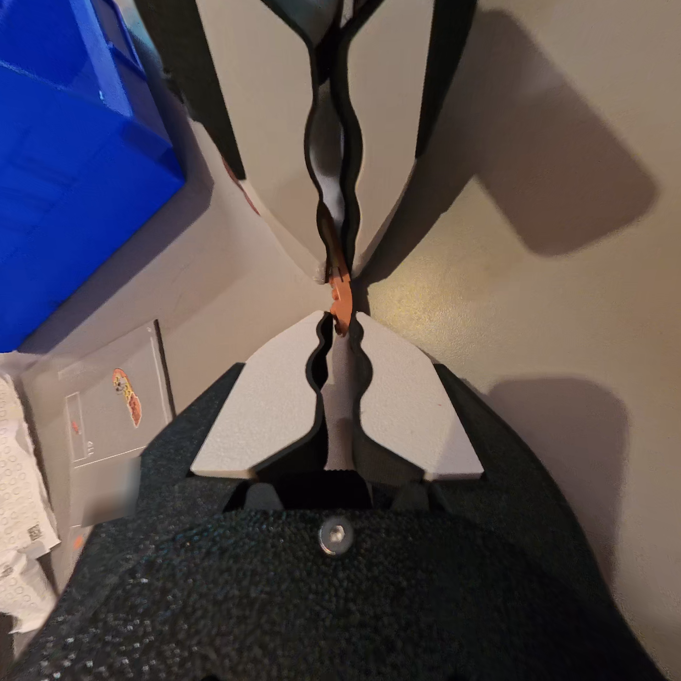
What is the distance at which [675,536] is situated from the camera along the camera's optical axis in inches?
4.03

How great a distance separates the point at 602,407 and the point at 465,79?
0.531 feet

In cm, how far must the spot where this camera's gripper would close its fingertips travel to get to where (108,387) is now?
20.7

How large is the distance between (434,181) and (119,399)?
10.29 inches

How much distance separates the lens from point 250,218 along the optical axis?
0.606ft

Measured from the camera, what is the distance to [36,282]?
22.2 cm

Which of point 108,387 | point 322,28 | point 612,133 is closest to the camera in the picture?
point 322,28

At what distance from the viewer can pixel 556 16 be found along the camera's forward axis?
0.126 m

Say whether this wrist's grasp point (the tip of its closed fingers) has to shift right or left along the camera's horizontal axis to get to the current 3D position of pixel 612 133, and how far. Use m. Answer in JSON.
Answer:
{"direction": "right", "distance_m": 0.111}

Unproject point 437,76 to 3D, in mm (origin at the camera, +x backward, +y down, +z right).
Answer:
(-93, -86, 32)

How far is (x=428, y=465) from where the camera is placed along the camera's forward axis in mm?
64

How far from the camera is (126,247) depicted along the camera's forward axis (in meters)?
0.230

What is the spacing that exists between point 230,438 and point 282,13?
4.38 inches

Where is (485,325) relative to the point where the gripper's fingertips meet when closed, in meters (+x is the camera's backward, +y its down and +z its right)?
(0.012, 0.005, 0.067)

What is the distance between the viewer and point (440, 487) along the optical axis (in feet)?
0.198

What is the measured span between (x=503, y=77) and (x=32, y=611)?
0.486 m

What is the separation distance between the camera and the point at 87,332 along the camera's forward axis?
0.243 metres

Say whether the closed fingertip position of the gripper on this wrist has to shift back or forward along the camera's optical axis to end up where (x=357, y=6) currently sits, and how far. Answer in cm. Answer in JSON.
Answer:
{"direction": "back", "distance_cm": 5.4}

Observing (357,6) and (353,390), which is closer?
(357,6)

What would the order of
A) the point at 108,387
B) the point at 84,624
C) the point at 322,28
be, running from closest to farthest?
the point at 84,624 < the point at 322,28 < the point at 108,387

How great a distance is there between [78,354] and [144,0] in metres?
0.270

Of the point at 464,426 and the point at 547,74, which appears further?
the point at 547,74

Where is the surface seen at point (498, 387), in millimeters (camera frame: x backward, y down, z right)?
(-127, 21, 70)

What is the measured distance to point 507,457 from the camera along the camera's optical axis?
0.066 meters

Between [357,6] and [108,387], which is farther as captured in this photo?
[108,387]

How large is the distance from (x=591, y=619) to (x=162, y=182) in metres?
0.269

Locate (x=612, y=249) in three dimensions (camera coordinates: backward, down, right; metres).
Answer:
(-0.114, -0.036, 0.109)
